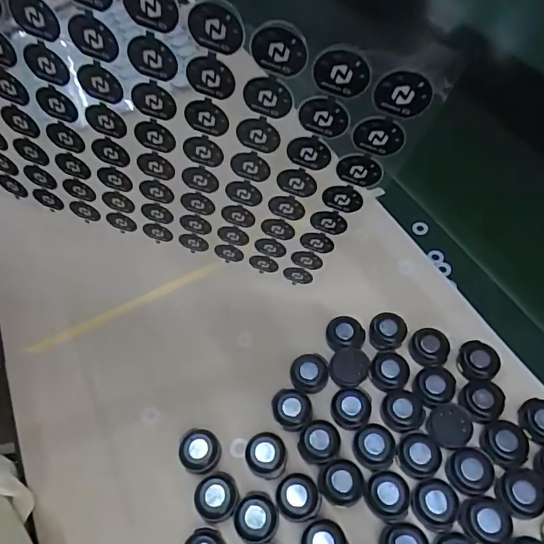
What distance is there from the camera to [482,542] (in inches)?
11.46

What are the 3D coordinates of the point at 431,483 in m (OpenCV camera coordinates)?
(0.105, 0.140, 0.312)

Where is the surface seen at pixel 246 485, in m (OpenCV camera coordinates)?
(-0.017, 0.148, 0.326)

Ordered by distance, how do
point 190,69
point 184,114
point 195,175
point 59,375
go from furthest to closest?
point 59,375
point 195,175
point 184,114
point 190,69

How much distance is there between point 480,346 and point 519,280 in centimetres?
32.3

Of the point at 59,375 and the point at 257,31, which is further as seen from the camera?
the point at 59,375

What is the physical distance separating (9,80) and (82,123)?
1.68 inches

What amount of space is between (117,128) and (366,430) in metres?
0.26

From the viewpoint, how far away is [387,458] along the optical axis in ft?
1.06

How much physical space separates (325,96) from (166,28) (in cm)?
7.7

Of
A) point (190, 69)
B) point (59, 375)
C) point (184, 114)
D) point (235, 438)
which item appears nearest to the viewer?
point (190, 69)

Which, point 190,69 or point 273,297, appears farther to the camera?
point 273,297

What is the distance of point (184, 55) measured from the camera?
219mm

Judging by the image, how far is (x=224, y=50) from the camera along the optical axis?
0.21 m

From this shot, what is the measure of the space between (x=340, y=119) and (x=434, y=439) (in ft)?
0.75

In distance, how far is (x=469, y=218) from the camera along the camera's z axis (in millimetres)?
683

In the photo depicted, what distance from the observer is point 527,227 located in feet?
2.10

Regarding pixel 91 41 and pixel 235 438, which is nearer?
pixel 91 41

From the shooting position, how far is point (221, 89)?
0.23 metres

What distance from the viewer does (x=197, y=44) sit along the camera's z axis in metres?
0.21

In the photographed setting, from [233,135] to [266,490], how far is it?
23.4 centimetres

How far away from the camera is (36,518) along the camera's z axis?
12.85 inches

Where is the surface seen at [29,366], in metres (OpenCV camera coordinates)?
(-0.203, 0.079, 0.394)
